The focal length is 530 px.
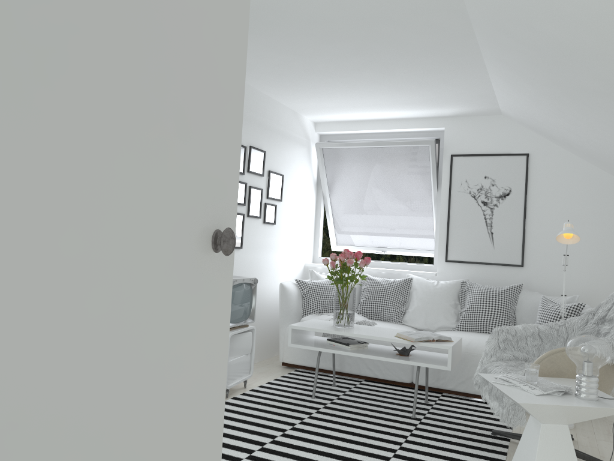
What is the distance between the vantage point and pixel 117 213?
24.2 inches

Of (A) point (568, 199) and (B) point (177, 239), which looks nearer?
(B) point (177, 239)

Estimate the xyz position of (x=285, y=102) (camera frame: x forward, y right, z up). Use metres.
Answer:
(5.15, -0.21, 1.24)

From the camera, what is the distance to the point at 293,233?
5560 millimetres

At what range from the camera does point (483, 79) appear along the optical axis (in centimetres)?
413

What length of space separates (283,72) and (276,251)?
177cm

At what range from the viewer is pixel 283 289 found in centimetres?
487

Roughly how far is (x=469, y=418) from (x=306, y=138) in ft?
10.8

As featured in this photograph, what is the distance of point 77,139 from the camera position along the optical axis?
57 centimetres

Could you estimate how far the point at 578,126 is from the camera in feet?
12.7

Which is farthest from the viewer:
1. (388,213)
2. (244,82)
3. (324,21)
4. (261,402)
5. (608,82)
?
(388,213)

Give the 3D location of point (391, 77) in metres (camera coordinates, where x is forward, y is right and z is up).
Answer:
(4.22, 0.67, 1.21)

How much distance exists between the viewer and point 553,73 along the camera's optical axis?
10.2 ft

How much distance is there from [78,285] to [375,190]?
5351mm

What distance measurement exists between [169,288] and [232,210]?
17cm

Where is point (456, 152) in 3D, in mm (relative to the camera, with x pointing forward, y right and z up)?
(5301, 1491, 780)

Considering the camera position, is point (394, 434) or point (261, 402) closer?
point (394, 434)

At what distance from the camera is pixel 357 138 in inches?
232

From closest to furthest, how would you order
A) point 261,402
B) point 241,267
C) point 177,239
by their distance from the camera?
1. point 177,239
2. point 261,402
3. point 241,267

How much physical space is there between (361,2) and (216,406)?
2.68 m

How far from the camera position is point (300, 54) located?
3819 millimetres

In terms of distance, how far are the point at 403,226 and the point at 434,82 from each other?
77.5 inches

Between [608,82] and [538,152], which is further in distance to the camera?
[538,152]
